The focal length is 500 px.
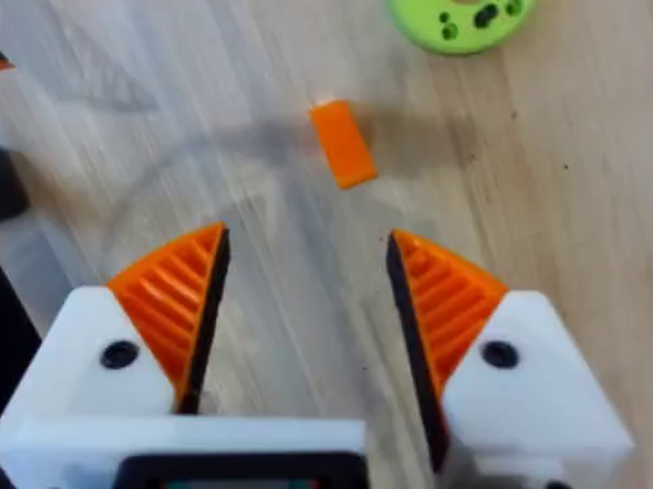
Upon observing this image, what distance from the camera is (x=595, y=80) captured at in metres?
0.324

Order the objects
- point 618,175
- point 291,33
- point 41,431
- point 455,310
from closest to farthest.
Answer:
point 41,431
point 455,310
point 291,33
point 618,175

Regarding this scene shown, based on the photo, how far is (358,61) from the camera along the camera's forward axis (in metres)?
0.310

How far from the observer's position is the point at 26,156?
311 mm

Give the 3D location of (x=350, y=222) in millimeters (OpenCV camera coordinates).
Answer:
(16, -15, 338)

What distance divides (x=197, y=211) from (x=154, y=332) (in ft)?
0.611

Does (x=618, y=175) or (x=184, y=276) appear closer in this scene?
(x=184, y=276)

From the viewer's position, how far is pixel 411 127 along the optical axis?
12.73 inches

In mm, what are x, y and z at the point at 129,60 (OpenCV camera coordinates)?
(-122, -114, 300)

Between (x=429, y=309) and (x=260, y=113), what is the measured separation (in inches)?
7.65

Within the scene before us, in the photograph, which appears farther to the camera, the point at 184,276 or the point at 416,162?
the point at 416,162

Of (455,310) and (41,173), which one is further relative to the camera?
(41,173)

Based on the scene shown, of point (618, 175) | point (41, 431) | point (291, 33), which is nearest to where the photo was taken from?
point (41, 431)

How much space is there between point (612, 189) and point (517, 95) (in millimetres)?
93

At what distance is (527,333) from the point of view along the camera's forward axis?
0.491ft

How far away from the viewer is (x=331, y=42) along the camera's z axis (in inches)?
12.06

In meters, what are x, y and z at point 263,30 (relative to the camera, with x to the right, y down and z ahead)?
(-0.039, -0.131, 0.301)

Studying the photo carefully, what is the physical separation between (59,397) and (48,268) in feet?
0.795

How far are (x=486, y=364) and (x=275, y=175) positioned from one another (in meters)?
0.215

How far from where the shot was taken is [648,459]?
1.337ft

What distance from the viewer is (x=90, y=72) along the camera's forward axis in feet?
0.987

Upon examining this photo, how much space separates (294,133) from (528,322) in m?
0.208

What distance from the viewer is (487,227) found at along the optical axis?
34.5 cm
